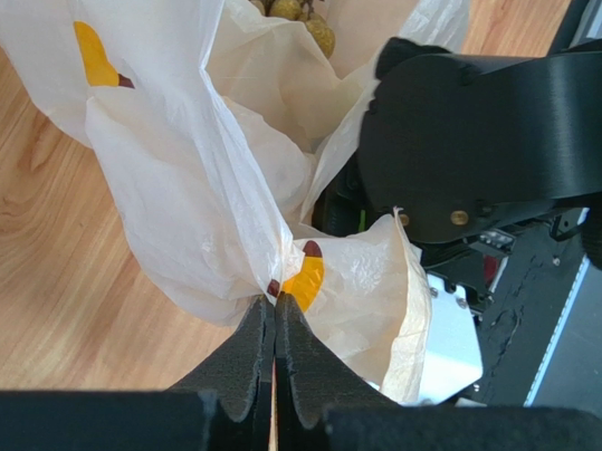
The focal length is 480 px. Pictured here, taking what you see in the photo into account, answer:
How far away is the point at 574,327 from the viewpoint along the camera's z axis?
53.8 centimetres

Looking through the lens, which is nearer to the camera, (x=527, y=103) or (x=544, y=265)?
(x=527, y=103)

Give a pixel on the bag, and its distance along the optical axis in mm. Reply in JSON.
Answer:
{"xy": [188, 173], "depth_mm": 154}

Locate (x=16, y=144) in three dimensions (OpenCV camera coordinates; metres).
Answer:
(-0.193, -0.055, 0.319)

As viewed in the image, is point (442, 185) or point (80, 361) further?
point (80, 361)

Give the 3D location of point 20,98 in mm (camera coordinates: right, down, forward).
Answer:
(-191, -86, 322)

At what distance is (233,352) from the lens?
97mm

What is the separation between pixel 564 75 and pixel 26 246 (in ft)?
1.069

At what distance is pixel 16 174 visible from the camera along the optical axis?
0.319 m

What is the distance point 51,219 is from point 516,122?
0.305m

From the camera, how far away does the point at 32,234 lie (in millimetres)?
323

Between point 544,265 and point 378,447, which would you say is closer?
point 378,447

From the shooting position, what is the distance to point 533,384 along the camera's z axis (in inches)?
20.17

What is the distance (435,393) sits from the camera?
8.29 inches

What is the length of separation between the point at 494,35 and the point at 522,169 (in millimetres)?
426

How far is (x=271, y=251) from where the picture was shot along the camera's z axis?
142 mm

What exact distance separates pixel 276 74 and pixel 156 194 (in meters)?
0.177

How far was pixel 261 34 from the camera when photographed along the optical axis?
301mm
